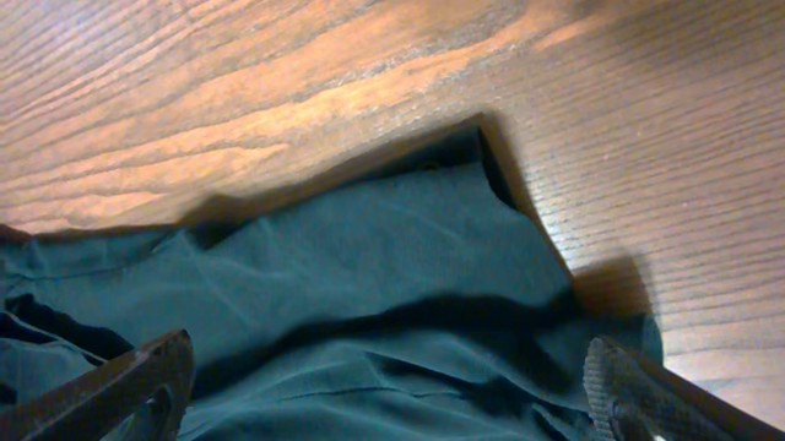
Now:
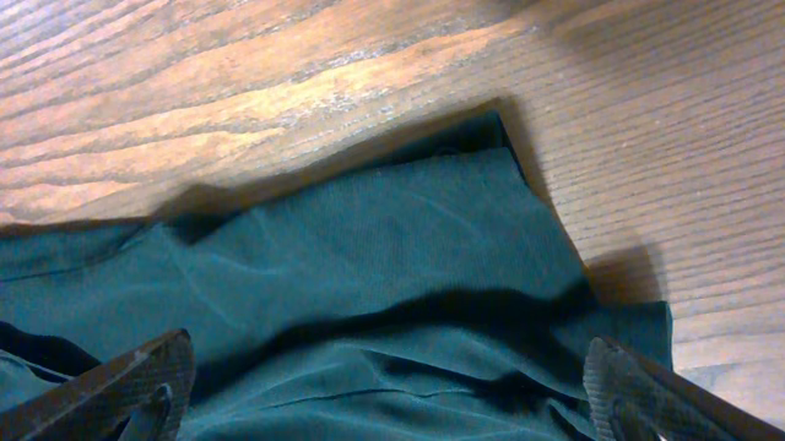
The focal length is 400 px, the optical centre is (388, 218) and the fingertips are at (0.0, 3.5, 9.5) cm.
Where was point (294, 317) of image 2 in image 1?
[301, 317]
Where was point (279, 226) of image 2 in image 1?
[282, 234]
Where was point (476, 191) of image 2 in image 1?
[455, 203]
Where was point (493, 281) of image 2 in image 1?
[483, 288]
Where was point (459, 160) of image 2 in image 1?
[437, 174]
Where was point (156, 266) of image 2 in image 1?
[181, 268]
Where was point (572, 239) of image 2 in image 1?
[558, 249]
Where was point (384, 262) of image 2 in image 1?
[378, 268]
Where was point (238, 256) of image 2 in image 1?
[248, 261]
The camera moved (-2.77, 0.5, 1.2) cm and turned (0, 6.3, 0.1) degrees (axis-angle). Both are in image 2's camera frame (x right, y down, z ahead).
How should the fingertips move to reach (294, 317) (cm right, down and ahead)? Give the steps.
Match in image 1: (301, 317)
Lens distortion: small
Corrected for the turn = (301, 317) rotated by (0, -6.3, -0.1) degrees = (254, 320)
Parallax in x = 254 - 294 = -40 px
Pixels from centre = 254 - 388 = -134 px
Depth = (focal length * move right - pixels from centre * move ahead) / parallax = (400 * (-2.77) - (-134) * 1.2) / (-40) = (-1108 - (-160.8)) / (-40) = -947.2 / (-40) = 23.7 cm
Right of the camera = (x - centre x) * depth / focal length = (294 - 388) * 23.7 / 400 = -5.6 cm
Down from the camera = (y - centre y) * depth / focal length = (317 - 218) * 23.7 / 400 = 5.9 cm
From the fingertips = (right, down, depth) - fingertips = (-5.6, 5.9, 23.7) - (0.0, 3.5, 9.5) = (-5.6, 2.4, 14.2) cm
Would the fingertips close on that exact spot? no
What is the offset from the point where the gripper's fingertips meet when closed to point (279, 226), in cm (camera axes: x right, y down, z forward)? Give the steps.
Match in image 1: (282, 234)
Lens distortion: small
Corrected for the turn = (282, 234) rotated by (0, -6.3, -0.1) degrees = (233, 235)
Parallax in x = 233 - 279 = -46 px
Pixels from centre = 233 - 388 = -155 px
Depth = (focal length * move right - pixels from centre * move ahead) / parallax = (400 * (-2.77) - (-155) * 1.2) / (-46) = (-1108 - (-186)) / (-46) = -922 / (-46) = 20.0 cm
Right of the camera = (x - centre x) * depth / focal length = (279 - 388) * 20.0 / 400 = -5.5 cm
Down from the camera = (y - centre y) * depth / focal length = (226 - 218) * 20.0 / 400 = 0.4 cm
From the fingertips = (right, down, depth) - fingertips = (-5.5, 0.4, 20.0) - (0.0, 3.5, 9.5) = (-5.5, -3.1, 10.5) cm
Would the fingertips close on that exact spot? no
